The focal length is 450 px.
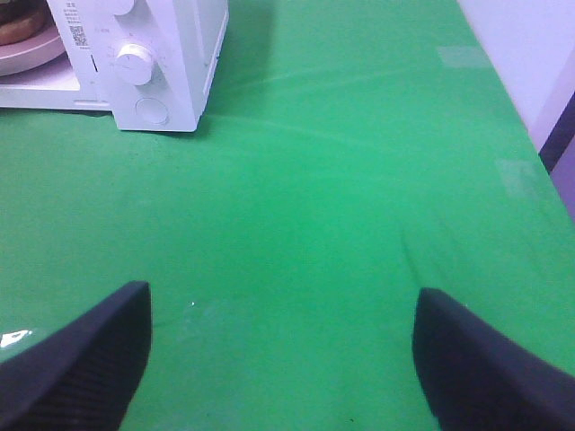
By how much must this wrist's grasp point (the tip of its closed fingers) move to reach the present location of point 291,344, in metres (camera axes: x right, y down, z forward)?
(0.003, 0.089, 0.252)

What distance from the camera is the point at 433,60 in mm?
660

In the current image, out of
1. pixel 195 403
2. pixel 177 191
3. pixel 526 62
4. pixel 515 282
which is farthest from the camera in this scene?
pixel 526 62

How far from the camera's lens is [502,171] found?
50.8 cm

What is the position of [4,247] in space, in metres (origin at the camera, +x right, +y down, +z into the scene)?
(-0.273, 0.046, 0.436)

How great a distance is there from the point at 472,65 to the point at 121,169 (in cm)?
50.0

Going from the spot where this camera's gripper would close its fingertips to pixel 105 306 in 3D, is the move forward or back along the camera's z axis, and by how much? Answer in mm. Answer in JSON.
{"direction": "back", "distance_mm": 21}

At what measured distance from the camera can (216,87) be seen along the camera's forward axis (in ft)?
2.010

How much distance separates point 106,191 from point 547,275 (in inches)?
17.51

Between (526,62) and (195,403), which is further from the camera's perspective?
(526,62)

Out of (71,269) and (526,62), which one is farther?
(526,62)

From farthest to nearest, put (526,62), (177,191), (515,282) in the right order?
(526,62)
(177,191)
(515,282)

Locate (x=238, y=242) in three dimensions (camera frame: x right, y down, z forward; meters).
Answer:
(-0.049, 0.043, 0.440)

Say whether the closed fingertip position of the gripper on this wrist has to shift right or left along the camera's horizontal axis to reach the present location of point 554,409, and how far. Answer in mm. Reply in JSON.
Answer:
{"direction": "right", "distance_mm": 40}

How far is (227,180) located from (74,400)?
16.76 inches

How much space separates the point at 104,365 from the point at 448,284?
37.2 centimetres

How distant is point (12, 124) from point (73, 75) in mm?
97

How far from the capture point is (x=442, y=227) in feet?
1.490

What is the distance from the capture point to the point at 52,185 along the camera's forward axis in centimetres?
48.9

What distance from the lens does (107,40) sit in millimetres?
446

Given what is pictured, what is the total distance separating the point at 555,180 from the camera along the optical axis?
0.574 metres

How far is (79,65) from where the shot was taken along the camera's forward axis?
1.570ft

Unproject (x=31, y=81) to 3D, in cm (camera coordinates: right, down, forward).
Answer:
(-30.8, -14.2, 54.5)

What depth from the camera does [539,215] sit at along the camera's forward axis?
0.464 meters

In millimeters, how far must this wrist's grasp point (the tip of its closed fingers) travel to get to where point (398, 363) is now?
276

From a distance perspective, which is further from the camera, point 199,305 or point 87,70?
point 87,70

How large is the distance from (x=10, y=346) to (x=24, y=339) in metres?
0.011
